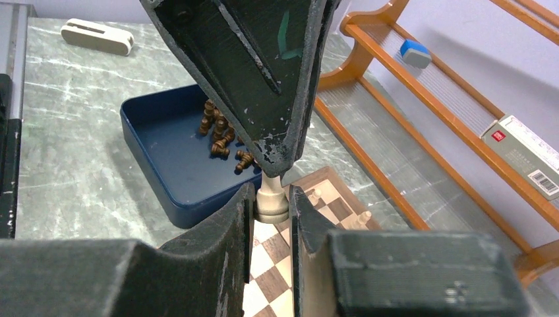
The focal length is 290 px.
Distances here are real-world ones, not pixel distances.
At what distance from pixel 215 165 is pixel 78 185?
0.17m

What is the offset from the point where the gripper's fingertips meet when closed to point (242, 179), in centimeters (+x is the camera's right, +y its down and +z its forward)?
(-5.6, 1.5, 27.7)

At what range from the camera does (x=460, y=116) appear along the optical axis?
44.5cm

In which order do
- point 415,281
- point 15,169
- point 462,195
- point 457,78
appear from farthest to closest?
point 462,195 > point 457,78 > point 15,169 > point 415,281

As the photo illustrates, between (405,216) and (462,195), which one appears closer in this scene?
(405,216)

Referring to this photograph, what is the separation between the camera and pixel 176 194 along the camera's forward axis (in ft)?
1.25

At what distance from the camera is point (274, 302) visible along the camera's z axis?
31.5 centimetres

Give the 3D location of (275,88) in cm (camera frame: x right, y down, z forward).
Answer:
(-0.4, -2.8, 11.6)

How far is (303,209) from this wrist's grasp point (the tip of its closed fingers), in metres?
0.04

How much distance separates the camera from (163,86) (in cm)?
49.8

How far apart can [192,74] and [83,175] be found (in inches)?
13.32

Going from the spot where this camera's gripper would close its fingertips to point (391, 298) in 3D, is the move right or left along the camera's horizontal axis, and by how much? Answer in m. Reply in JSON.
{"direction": "right", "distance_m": 0.017}

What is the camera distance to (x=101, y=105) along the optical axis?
435mm

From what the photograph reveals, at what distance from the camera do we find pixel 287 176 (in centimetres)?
46.0

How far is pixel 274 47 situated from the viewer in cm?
11.1

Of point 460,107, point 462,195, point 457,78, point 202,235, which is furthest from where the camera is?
point 462,195

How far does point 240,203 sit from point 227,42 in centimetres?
6.4

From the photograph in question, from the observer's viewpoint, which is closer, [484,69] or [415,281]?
[415,281]

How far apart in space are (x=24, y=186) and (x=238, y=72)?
1.208ft

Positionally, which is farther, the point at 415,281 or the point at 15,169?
the point at 15,169

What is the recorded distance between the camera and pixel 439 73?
0.50m

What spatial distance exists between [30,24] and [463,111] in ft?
2.45

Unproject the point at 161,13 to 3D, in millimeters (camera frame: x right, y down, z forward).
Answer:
(-44, -52, 102)

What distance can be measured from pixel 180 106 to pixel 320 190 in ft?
0.83

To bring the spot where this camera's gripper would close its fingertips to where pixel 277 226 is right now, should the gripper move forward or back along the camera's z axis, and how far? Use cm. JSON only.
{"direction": "forward", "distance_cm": 22.2}

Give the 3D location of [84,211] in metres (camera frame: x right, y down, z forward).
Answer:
(-0.239, 0.064, 0.337)

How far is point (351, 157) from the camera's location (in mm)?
531
